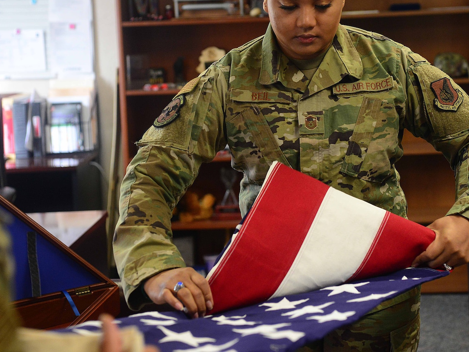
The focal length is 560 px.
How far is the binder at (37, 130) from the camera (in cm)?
350.8
